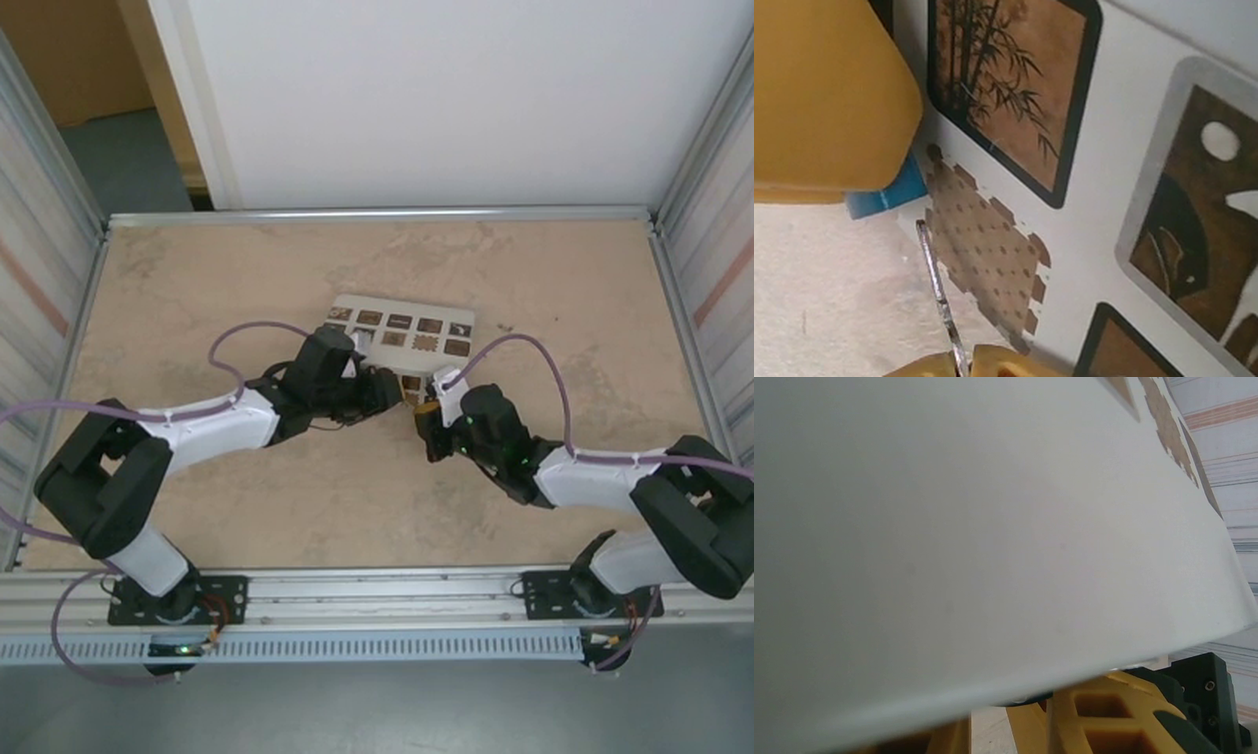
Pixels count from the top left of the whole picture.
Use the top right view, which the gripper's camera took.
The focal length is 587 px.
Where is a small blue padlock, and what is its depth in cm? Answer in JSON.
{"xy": [885, 200], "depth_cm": 9.0}
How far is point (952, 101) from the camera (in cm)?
8.7
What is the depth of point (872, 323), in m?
0.177
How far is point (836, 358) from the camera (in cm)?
17.3
